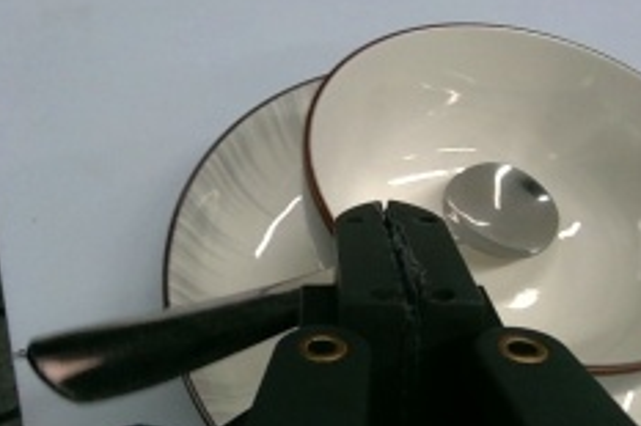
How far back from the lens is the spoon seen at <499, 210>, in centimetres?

Roughly 18.6 cm.

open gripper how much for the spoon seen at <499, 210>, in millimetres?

Roughly 35 mm.

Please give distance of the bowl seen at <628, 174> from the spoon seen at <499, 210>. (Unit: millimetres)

Roughly 41 mm.

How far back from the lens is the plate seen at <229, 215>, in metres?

Roughly 0.196 m.

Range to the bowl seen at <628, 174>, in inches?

Roughly 7.2 in.

